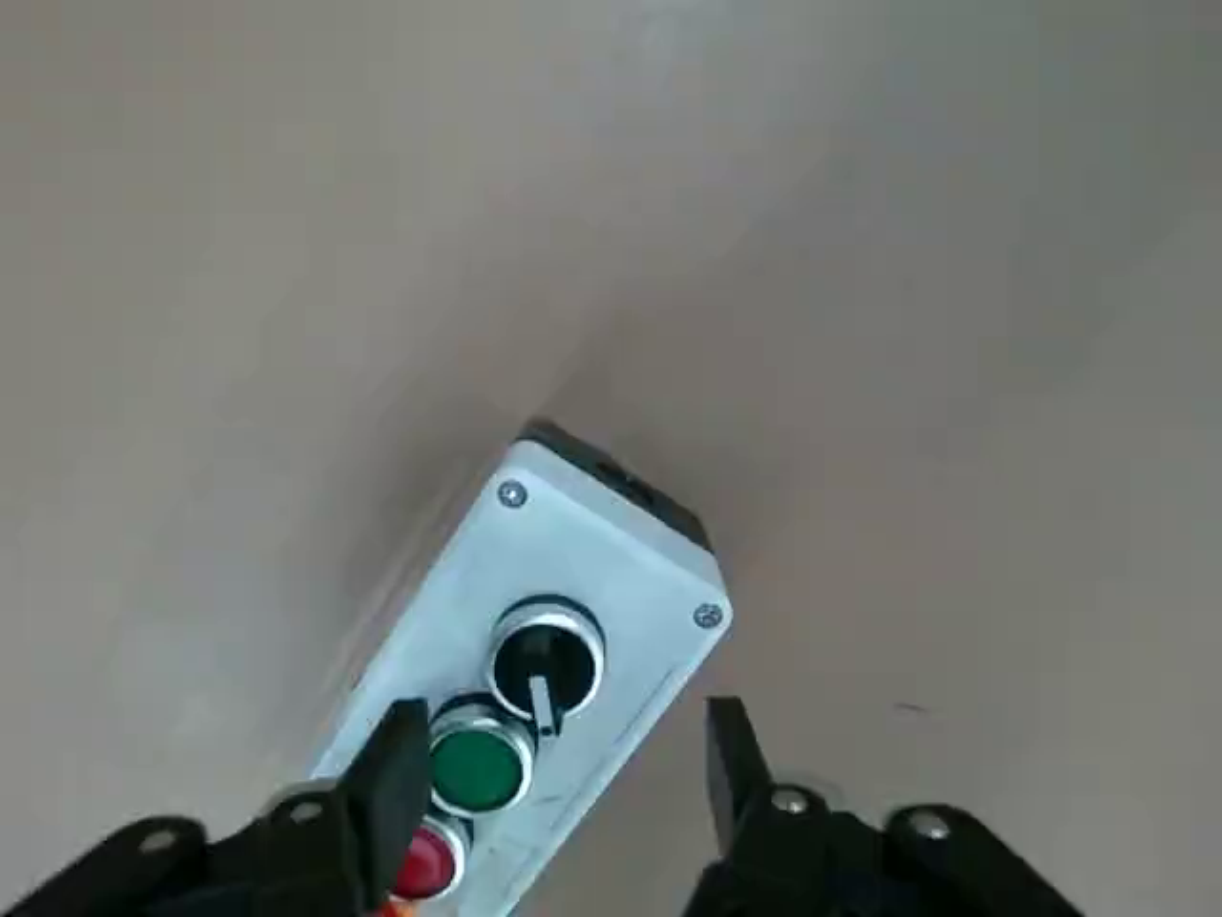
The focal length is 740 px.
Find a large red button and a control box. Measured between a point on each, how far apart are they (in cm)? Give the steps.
Large red button: pixel (426, 874), depth ~ 18.7 cm
Control box: pixel (569, 606), depth ~ 18.0 cm
Difference across the image ~ 7.9 cm
Depth difference = 18.7 - 18.0 = 0.7 cm
Straight-line distance = sqrt(difference across the image**2 + depth difference**2) = sqrt(7.9**2 + 0.7**2) = 7.9 cm
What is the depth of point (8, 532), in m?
0.249
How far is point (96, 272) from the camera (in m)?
0.228
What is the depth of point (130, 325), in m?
0.232
